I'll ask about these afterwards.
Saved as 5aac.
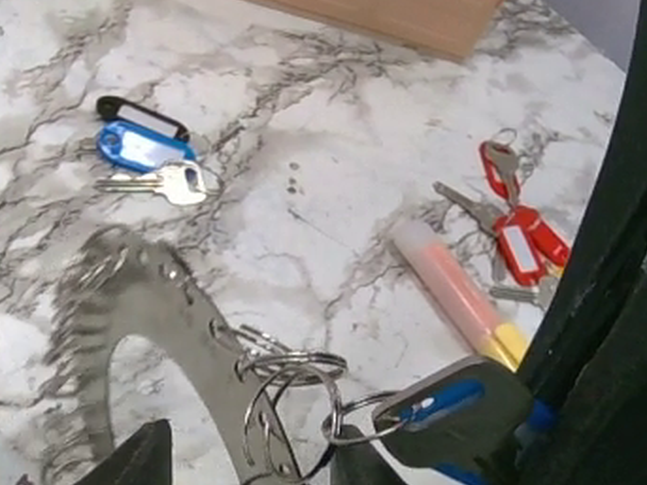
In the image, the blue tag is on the left.
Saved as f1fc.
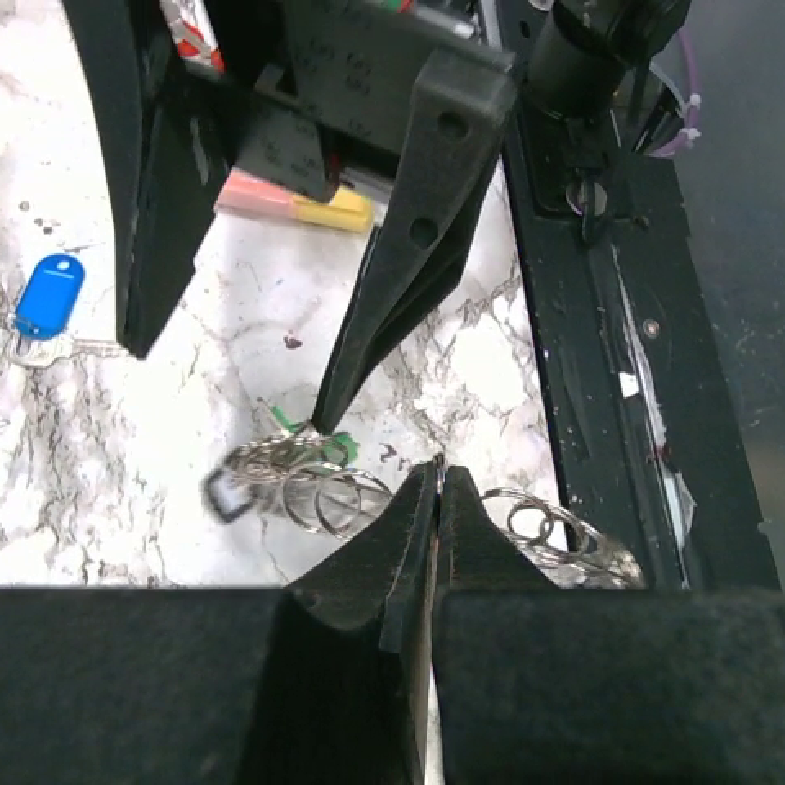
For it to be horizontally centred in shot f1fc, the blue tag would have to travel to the right.
